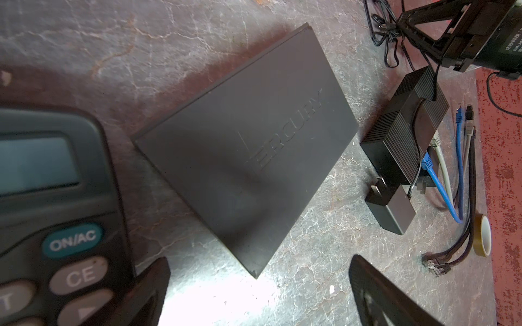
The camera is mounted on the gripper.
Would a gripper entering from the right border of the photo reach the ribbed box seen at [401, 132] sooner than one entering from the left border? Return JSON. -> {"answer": "yes"}
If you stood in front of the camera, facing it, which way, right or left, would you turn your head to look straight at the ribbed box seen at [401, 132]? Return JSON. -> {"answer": "left"}
